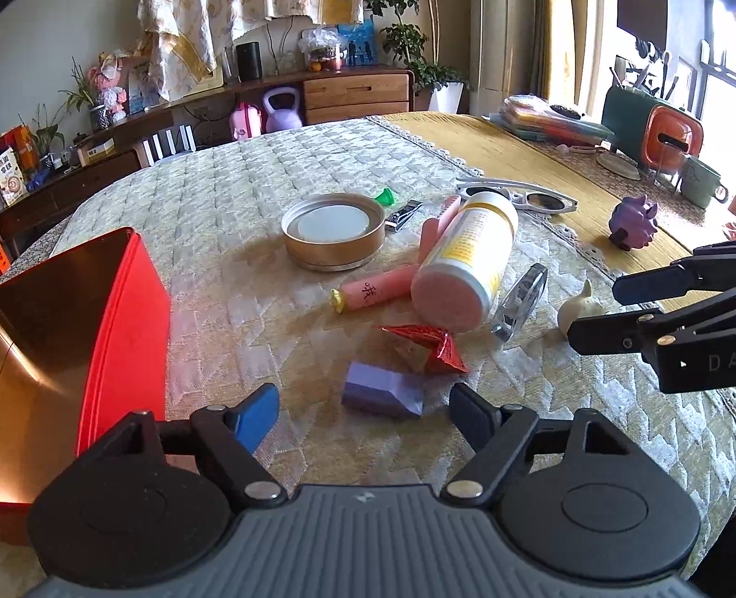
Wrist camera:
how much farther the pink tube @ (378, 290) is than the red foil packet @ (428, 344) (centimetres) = 4
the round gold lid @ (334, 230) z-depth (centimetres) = 24
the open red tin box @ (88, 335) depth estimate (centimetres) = 20
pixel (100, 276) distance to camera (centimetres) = 19
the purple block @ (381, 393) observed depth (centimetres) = 15
